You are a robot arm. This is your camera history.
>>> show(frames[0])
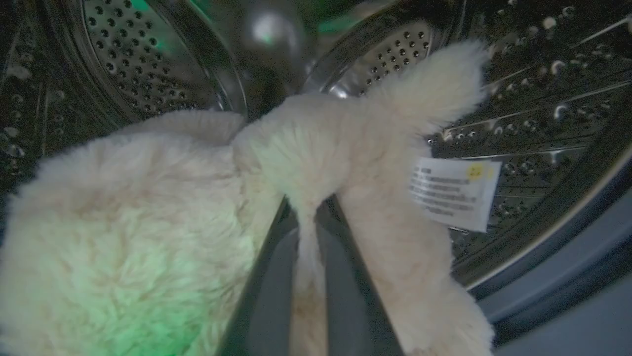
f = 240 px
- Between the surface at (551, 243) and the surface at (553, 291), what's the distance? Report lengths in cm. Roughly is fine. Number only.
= 3
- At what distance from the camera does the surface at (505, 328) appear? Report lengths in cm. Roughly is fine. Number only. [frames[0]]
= 13
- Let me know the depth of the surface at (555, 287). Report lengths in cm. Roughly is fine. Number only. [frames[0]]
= 12
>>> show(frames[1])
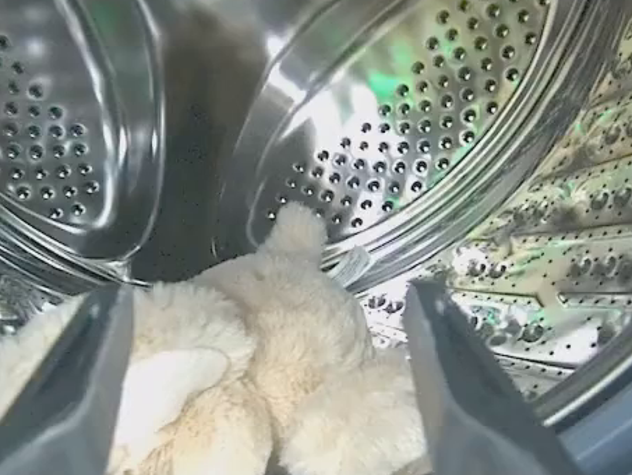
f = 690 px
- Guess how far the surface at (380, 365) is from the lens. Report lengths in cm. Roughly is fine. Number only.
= 31
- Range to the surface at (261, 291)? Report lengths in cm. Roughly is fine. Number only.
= 31
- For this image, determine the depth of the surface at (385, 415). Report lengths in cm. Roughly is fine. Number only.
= 29
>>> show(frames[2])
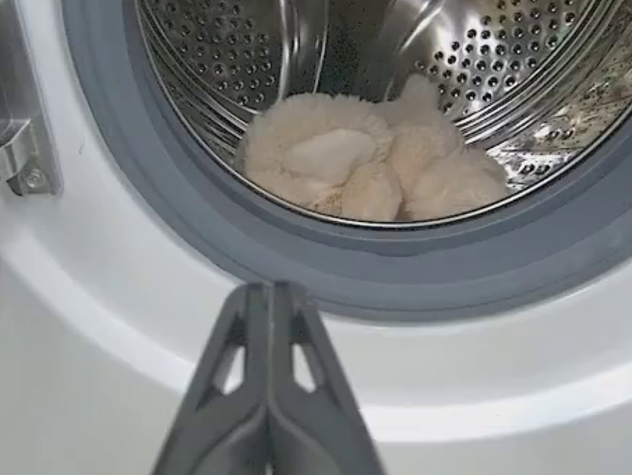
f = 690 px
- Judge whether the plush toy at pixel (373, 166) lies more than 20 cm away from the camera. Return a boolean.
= true
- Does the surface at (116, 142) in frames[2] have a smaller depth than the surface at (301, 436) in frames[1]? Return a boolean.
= false
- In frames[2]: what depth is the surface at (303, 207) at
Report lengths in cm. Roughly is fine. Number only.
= 47
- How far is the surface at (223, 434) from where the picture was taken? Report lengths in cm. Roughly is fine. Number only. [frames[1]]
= 27
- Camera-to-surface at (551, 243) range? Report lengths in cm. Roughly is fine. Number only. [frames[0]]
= 13
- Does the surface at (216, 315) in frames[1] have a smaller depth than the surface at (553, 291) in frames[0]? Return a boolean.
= false
